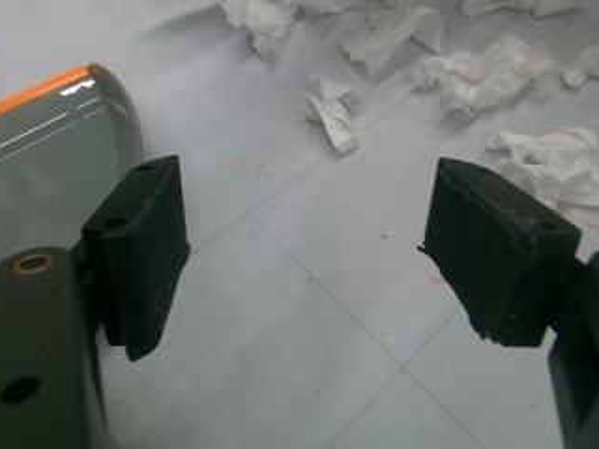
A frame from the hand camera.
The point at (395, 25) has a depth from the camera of 25.9cm.
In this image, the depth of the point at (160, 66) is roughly 23.5cm.
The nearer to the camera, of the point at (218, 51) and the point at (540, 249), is the point at (540, 249).
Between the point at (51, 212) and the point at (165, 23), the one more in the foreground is the point at (51, 212).
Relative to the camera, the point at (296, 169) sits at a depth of 20.2cm.
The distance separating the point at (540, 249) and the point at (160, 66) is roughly 22.5cm.
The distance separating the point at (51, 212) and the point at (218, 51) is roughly 13.4cm.
